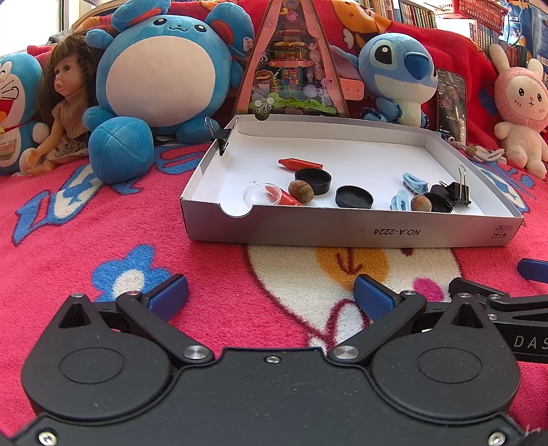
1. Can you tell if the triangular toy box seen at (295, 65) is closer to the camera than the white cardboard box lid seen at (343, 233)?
nope
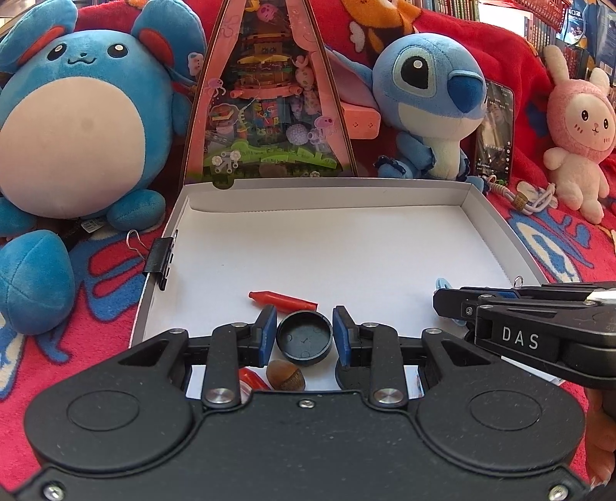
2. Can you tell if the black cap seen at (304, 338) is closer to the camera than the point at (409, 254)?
yep
